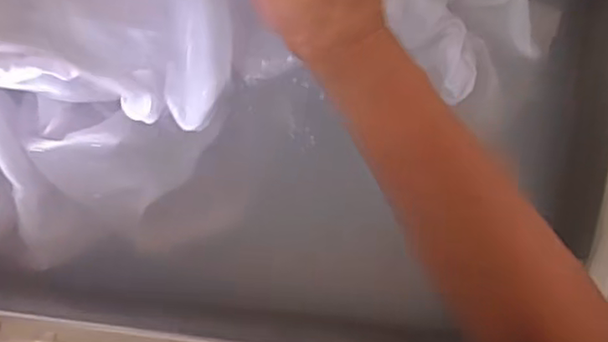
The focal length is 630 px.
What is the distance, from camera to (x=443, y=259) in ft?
0.988

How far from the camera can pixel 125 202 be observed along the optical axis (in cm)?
42.7

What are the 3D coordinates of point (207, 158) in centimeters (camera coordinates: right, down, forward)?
(-6.5, -0.9, 43.4)

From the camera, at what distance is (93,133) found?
41.7 centimetres

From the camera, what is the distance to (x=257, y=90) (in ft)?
1.396

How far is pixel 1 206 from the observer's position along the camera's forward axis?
16.68 inches

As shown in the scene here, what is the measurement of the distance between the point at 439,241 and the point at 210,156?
191mm

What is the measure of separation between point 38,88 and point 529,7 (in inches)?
13.57

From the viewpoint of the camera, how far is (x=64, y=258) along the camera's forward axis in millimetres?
429

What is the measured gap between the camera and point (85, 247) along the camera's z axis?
43.0 centimetres

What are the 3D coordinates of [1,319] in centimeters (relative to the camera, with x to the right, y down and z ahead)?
(-17.0, 8.3, 37.8)

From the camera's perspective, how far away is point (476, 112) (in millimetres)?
438

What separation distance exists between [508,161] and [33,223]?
31.7cm

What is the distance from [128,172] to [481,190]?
0.247 metres

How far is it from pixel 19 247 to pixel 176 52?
17.0 centimetres

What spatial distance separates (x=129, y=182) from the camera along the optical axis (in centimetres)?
42.6

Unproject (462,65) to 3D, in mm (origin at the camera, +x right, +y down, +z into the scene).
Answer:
(113, -74, 436)

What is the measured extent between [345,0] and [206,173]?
9.47 inches
